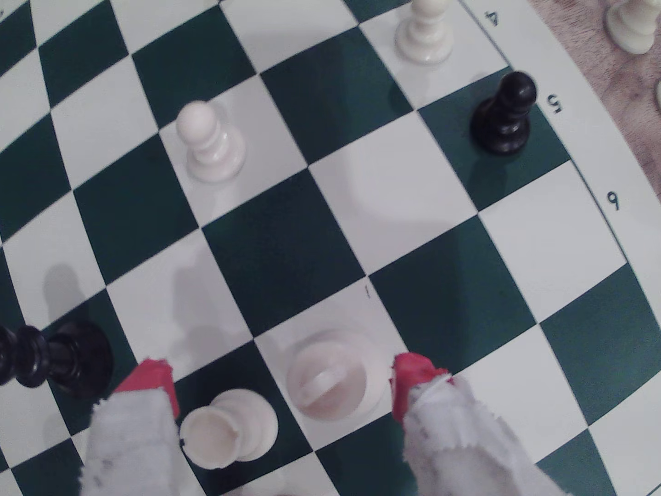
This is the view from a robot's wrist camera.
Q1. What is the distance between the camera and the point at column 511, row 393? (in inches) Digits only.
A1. 5.9

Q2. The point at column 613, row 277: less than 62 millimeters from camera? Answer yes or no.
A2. No

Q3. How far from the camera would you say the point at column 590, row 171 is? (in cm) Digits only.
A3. 15.9

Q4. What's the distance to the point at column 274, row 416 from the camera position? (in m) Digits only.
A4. 0.153

